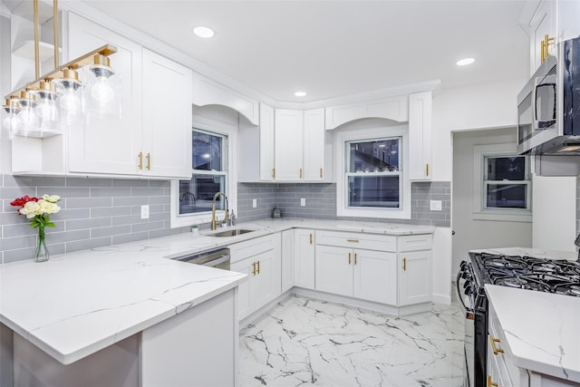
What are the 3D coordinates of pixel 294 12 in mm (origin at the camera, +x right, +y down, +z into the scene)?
(27, -1181, 1906)

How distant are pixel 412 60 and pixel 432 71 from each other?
37cm

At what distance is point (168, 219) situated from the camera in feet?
8.89

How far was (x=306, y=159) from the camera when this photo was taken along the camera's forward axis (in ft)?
12.7

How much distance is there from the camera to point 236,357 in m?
1.52

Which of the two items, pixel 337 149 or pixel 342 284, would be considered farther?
pixel 337 149

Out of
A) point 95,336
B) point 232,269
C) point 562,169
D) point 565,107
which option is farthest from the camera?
point 232,269

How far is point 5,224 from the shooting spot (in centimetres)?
172

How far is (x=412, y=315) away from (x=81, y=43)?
3642 millimetres

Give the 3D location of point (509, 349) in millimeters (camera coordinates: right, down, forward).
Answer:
(674, 478, 897)

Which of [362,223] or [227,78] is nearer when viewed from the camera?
[227,78]

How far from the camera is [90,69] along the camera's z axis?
3.76 feet

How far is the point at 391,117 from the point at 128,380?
3284mm

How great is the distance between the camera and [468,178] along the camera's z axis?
420 cm

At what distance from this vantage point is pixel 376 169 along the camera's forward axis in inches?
151

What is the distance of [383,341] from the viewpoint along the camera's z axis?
256 centimetres

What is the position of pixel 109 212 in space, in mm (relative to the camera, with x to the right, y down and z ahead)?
(-1375, 145, 2227)

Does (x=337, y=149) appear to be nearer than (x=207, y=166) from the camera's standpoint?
No

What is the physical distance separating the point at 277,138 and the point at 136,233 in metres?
2.05

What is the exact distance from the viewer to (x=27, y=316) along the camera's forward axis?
104 centimetres

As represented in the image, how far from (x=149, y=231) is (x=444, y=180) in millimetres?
3154

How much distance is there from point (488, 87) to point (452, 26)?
1.46m

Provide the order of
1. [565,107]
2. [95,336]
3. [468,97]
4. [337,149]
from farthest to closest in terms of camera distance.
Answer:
[337,149]
[468,97]
[565,107]
[95,336]
